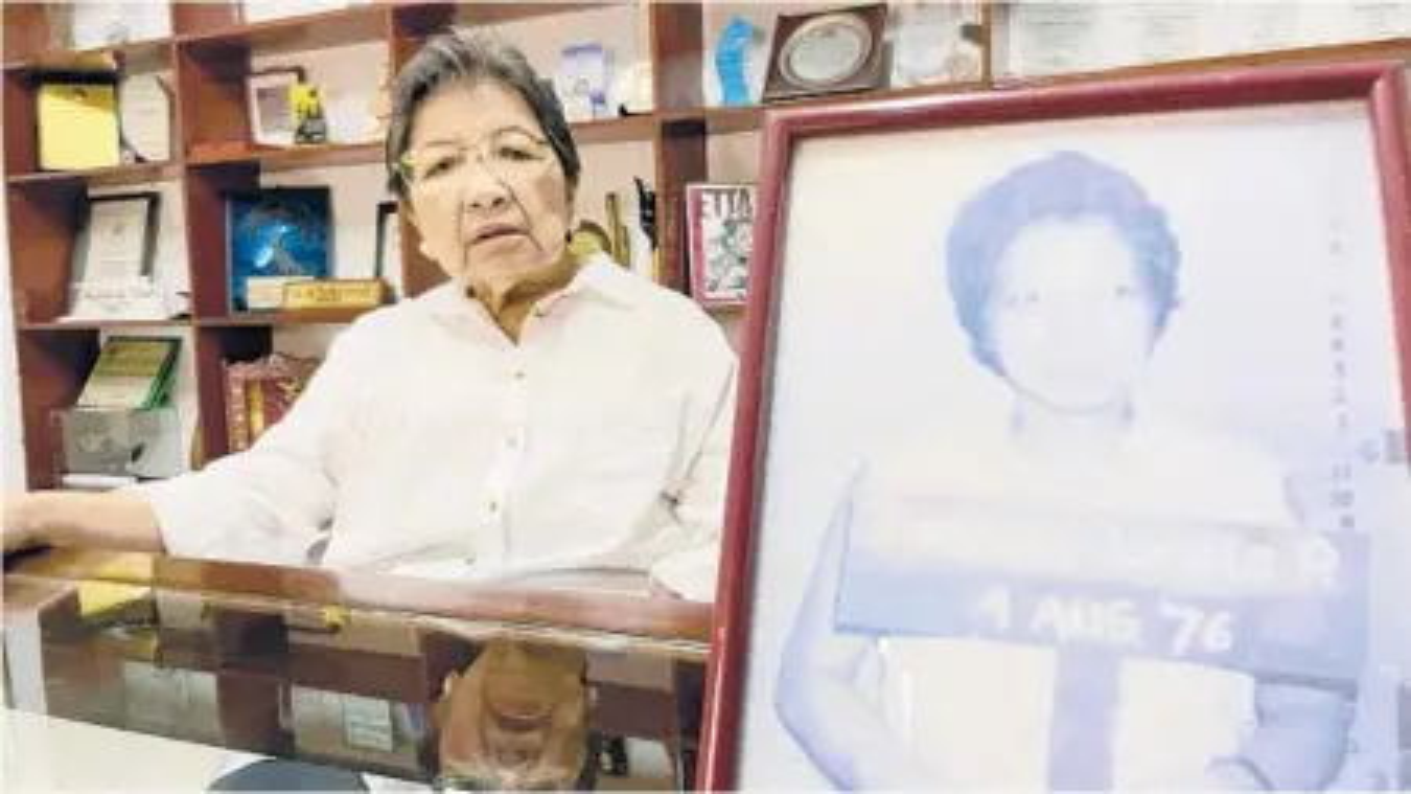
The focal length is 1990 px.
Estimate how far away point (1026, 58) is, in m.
2.67
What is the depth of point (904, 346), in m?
1.17
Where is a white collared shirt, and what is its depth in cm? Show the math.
Position in the image: (487, 440)
Endpoints: (155, 503), (732, 397)
Span in the image = √((732 - 155)² + (503 - 397)²) = 587 px
Actual span ≈ 55.0 cm
Distance from the camera = focal length · actual span / span in the image = 1990 · 55.0 / 587 = 186.5 cm
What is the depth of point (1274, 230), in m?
1.13
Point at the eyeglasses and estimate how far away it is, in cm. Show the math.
Position in the image: (487, 152)
Endpoints: (399, 167), (550, 152)
Span in the image = √((550 - 399)² + (167 - 152)²) = 152 px
Actual span ≈ 14.3 cm
Distance from the camera = focal length · actual span / span in the image = 1990 · 14.3 / 152 = 187.2 cm
